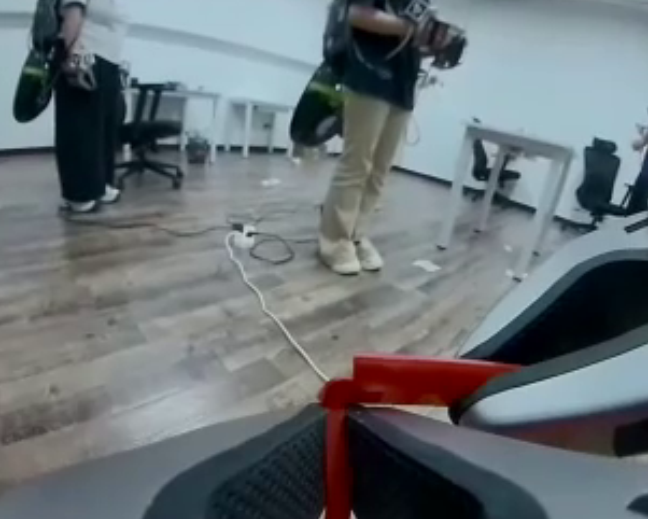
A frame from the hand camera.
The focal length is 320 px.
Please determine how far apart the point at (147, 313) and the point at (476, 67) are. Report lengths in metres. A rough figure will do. 5.03 m
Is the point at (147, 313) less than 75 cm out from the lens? nope
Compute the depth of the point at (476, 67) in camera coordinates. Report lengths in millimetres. 3987 mm
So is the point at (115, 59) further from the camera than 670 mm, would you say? yep
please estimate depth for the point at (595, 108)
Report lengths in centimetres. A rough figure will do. 308 cm
